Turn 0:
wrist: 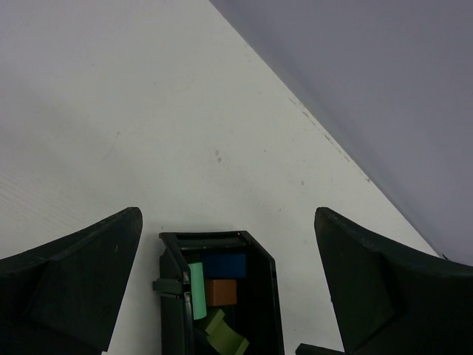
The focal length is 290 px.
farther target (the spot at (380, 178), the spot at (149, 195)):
the spot at (380, 178)
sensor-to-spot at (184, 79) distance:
42 centimetres
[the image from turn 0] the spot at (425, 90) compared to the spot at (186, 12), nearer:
the spot at (186, 12)
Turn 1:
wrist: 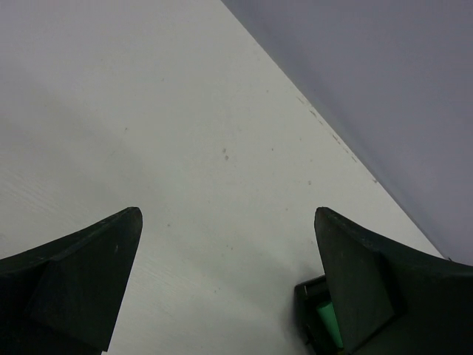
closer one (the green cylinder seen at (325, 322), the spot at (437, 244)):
the green cylinder seen at (325, 322)
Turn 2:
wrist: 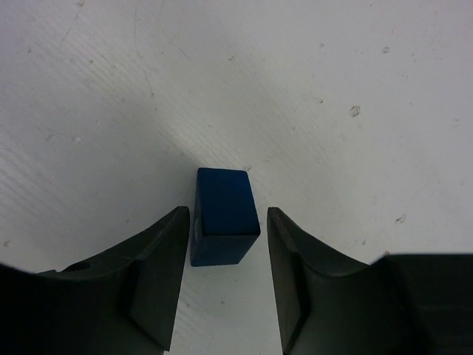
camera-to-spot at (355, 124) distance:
19 centimetres
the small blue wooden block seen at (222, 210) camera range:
15 centimetres
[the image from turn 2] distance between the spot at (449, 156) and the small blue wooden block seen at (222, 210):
19 centimetres
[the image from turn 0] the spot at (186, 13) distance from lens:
45 centimetres
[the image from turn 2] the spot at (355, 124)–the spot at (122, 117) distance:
14 centimetres
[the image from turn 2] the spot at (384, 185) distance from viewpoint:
20 centimetres
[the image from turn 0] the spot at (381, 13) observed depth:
46 centimetres
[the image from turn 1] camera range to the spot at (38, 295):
7 centimetres
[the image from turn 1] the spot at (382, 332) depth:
8 centimetres
